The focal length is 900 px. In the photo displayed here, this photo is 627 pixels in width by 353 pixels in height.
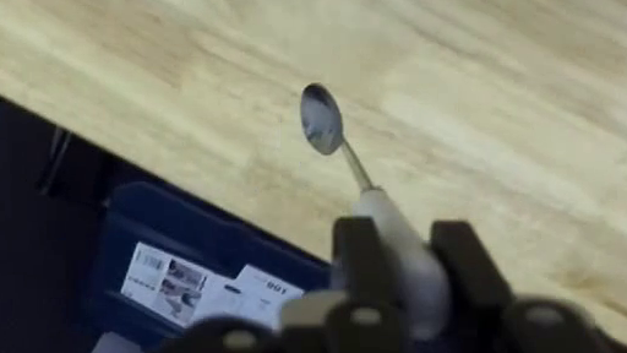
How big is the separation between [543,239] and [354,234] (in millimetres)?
364

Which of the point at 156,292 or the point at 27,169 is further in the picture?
the point at 27,169

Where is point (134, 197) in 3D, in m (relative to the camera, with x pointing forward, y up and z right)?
(0.992, -0.024, -0.201)

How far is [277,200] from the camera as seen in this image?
0.54 m

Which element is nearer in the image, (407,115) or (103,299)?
(407,115)

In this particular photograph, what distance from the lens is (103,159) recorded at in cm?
103.0

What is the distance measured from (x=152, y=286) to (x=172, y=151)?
1.780ft

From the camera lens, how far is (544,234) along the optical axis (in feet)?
1.65

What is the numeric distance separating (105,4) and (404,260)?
374 millimetres

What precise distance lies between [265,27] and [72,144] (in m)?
0.60

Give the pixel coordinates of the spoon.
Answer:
(392, 226)

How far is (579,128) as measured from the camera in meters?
0.46

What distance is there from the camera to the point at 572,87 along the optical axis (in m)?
0.44

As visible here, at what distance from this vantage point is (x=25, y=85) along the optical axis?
1.792 feet

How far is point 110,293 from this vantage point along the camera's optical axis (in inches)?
42.60

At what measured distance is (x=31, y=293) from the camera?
1.08m

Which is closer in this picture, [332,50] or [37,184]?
[332,50]

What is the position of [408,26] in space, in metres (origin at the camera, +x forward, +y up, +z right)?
(0.447, 0.074, 0.046)
